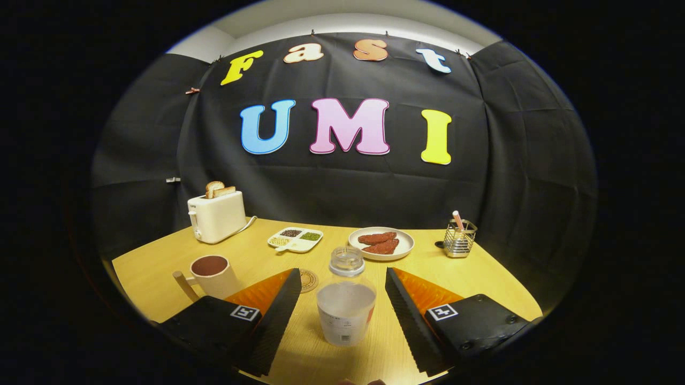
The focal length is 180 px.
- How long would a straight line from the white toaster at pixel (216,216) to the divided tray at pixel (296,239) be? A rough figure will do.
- The Euclidean distance from the white toaster at pixel (216,216) to the divided tray at pixel (296,239) measures 28 cm.
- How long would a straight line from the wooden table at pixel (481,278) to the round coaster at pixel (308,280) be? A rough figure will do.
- The Euclidean distance from the wooden table at pixel (481,278) to the round coaster at pixel (308,280) measures 39 cm.
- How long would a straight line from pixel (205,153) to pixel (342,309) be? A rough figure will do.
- The Euclidean distance from pixel (205,153) to pixel (342,309) measures 111 cm.
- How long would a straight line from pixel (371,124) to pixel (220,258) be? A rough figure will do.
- The Euclidean distance from pixel (371,124) to pixel (220,258) measures 73 cm.
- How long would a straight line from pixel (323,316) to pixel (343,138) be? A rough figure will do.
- The Euclidean distance from pixel (323,316) to pixel (343,138) measures 71 cm.
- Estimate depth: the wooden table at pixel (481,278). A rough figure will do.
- The range from the camera to the wooden table at pixel (481,278) is 27 cm.
